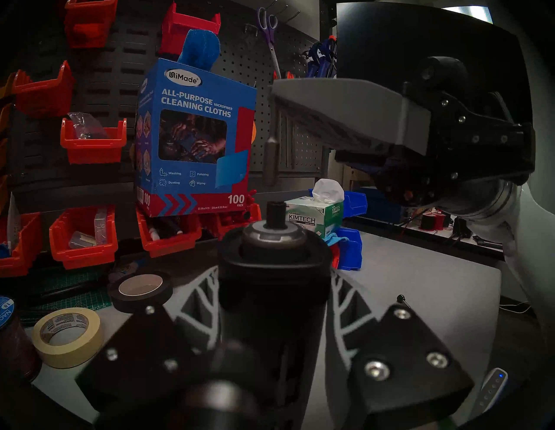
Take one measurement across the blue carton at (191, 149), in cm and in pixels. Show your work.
Actual size ≈ 23.4 cm
Edges: (186, 213), (199, 69)
Apparent size = sqrt((199 - 186)^2 + (213 - 69)^2) = 145 px
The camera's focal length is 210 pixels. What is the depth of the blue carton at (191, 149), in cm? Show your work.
Distance from the camera = focal length * actual size / apparent size = 210 * 23.4 / 145 = 33.9 cm
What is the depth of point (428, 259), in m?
0.560
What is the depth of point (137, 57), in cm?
39.5
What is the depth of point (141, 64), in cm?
40.5
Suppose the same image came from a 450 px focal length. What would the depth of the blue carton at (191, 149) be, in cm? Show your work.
Distance from the camera = focal length * actual size / apparent size = 450 * 23.4 / 145 = 72.6 cm
